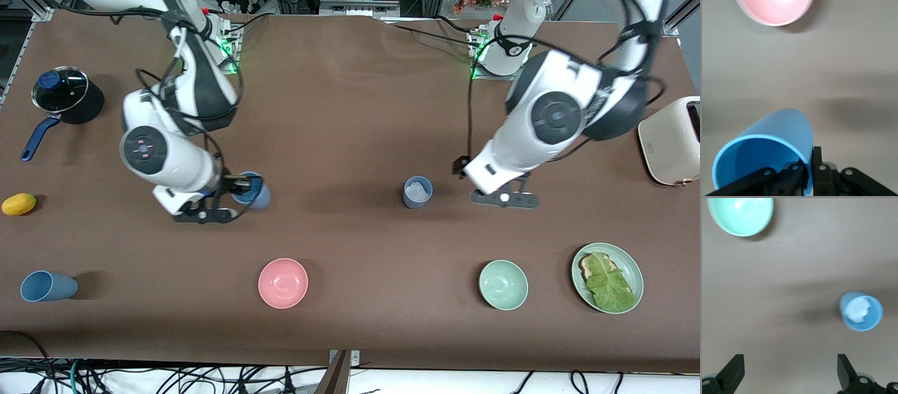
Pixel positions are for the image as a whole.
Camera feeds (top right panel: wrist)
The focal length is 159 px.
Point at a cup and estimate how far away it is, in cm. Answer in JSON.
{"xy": [769, 157], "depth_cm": 18.5}
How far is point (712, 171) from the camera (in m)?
0.444
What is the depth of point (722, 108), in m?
0.379
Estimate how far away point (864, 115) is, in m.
0.368
